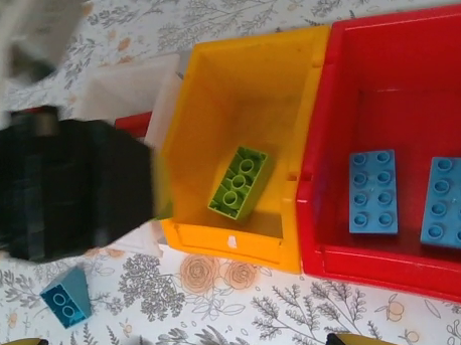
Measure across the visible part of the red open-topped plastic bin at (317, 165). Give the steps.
Real size ≈ 18.3 cm
Edge pixels: (399, 13), (399, 289)
Size in the image = 289 - 13 = 276 px
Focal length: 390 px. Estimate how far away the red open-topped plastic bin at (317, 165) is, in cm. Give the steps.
Distance = focal length * real size / size in the image = 390 * 18.3 / 276 = 25.9 cm
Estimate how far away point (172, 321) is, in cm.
35.9
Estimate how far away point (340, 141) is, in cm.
29.1
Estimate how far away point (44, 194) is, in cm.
15.4
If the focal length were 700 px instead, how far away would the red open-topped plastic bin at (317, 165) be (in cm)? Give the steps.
Distance = focal length * real size / size in the image = 700 * 18.3 / 276 = 46.4 cm
